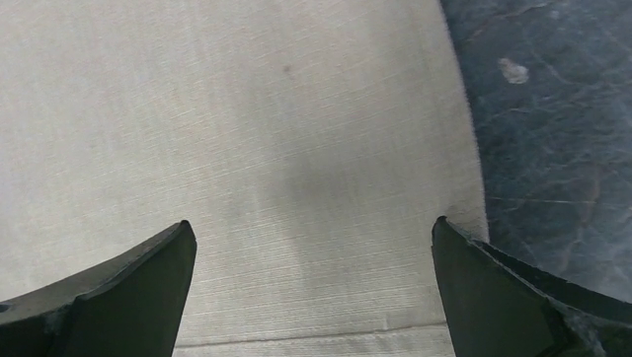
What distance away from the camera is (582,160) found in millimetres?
136

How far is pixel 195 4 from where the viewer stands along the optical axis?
0.19 m

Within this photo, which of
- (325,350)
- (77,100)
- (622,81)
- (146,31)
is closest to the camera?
(622,81)

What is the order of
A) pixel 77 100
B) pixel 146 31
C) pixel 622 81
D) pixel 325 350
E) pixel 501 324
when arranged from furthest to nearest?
pixel 77 100
pixel 146 31
pixel 325 350
pixel 622 81
pixel 501 324

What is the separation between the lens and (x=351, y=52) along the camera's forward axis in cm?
16.4

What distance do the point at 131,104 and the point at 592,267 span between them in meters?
0.21

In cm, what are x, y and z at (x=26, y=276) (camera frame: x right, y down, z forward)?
(-17.3, 5.9, 25.2)

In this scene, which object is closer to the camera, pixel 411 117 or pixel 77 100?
pixel 411 117

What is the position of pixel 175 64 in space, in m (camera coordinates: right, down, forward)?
(-0.065, -0.053, 0.199)

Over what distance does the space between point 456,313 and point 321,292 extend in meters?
0.07

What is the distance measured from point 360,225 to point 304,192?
27 millimetres

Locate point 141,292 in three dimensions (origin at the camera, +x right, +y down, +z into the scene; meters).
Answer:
(-0.043, 0.028, 0.104)

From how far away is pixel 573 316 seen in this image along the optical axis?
70mm

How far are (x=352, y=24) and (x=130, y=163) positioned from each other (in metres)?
0.13

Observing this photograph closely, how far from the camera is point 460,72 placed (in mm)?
149

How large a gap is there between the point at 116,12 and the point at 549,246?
0.22m

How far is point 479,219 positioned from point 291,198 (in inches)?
2.90

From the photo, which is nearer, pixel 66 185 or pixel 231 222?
pixel 231 222

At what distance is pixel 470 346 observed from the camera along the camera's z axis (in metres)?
0.11

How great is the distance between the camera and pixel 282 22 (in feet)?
0.58

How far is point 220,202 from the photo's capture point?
7.60 inches

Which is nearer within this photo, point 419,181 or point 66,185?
point 419,181

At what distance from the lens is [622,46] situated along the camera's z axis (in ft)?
0.43
